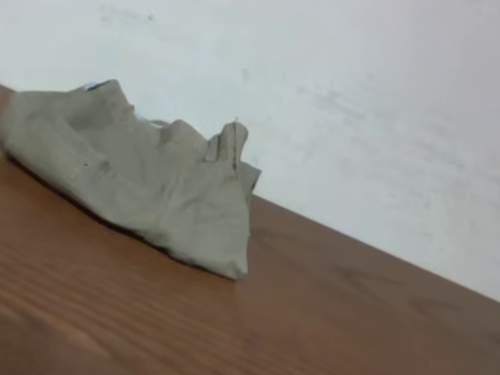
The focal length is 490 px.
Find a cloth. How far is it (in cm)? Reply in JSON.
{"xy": [163, 181], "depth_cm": 45.0}
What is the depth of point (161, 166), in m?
0.463
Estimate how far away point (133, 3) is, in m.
0.545
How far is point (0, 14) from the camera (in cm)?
57.3
